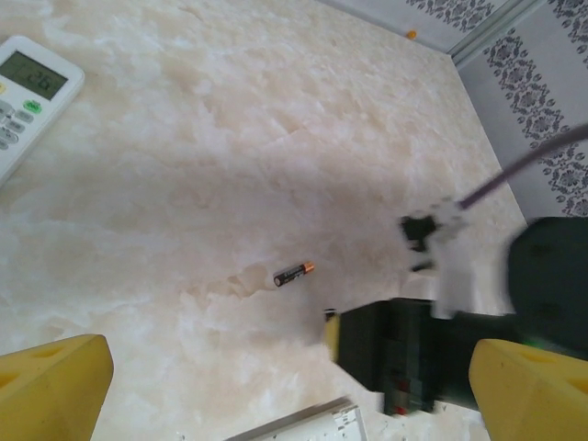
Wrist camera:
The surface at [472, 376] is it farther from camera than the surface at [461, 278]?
no
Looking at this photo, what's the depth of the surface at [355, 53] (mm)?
562 millimeters
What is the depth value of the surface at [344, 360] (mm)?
255 millimeters
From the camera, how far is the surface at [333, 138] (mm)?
452 millimeters
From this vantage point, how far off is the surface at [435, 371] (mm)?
210 millimeters
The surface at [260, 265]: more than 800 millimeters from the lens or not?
no
